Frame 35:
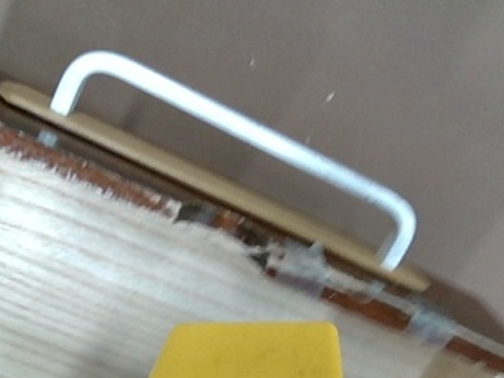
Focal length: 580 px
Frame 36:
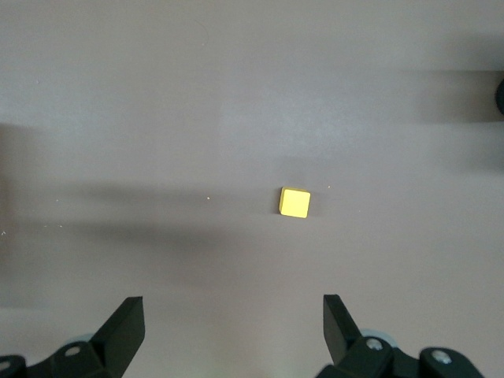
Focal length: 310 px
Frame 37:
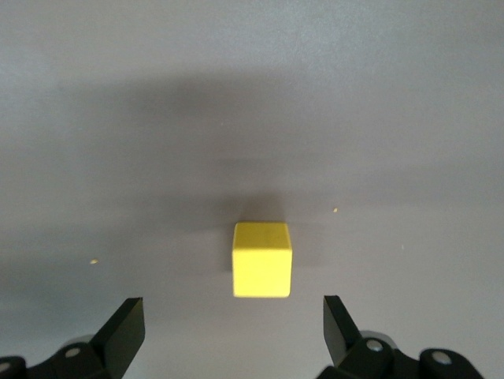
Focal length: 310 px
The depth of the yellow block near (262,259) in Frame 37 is 25.6 centimeters.
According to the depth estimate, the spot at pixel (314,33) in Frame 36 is 58.5 centimeters from the camera.
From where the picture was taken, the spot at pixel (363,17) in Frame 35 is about 37.2 centimeters away.
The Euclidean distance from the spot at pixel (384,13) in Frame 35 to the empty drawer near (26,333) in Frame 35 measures 28.1 centimeters.
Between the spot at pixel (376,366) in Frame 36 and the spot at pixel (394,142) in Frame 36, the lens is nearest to the spot at pixel (376,366) in Frame 36.
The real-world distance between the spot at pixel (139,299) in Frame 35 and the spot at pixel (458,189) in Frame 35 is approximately 24.3 centimeters.
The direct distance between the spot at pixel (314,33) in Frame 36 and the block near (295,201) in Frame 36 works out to 32.7 centimeters.
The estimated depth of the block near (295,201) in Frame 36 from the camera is 58.1 centimeters.
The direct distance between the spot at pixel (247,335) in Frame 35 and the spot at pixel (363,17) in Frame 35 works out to 26.7 centimeters.
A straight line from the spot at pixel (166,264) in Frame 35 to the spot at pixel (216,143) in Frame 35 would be 12.4 centimeters long.
